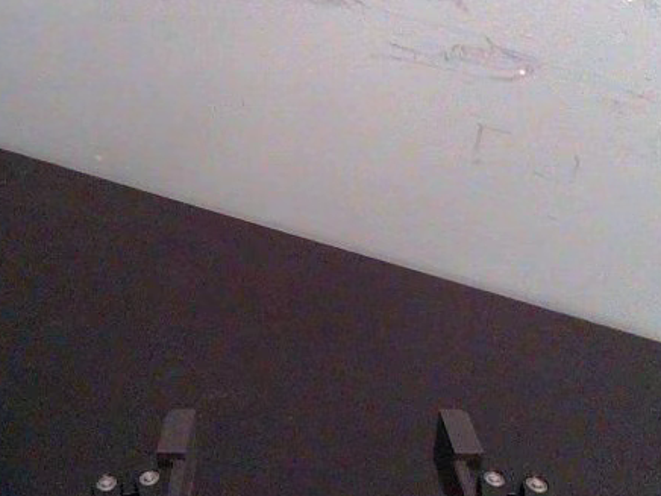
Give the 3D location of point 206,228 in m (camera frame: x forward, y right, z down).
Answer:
(0.405, -0.085, -0.014)

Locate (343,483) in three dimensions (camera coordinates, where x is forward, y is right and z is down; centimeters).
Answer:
(28.4, 0.6, 11.1)

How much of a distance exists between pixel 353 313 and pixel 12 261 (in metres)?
0.207

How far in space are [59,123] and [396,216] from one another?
24.8 cm

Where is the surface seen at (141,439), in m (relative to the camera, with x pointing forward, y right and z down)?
(0.274, -0.088, 0.089)

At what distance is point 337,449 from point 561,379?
0.525ft

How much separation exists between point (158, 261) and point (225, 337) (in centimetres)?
7.3

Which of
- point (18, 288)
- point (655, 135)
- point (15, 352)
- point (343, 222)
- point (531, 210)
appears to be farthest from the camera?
point (343, 222)

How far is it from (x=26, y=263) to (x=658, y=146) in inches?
14.84

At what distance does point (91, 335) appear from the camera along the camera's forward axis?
31.2 cm

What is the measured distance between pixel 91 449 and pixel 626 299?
13.93 inches

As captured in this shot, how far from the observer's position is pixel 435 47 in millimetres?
346

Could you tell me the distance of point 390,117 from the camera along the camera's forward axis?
0.373 meters

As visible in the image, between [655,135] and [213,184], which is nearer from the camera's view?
[655,135]

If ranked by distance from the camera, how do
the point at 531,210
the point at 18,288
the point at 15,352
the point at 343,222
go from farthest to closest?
the point at 343,222 > the point at 531,210 > the point at 18,288 > the point at 15,352

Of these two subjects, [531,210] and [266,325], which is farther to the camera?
[531,210]

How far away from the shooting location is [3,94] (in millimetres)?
407

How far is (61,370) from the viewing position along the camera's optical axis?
29.0 cm

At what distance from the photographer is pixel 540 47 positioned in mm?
337

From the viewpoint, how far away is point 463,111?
14.34 inches

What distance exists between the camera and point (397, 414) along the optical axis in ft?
1.059

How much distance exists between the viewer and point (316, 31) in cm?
35.0
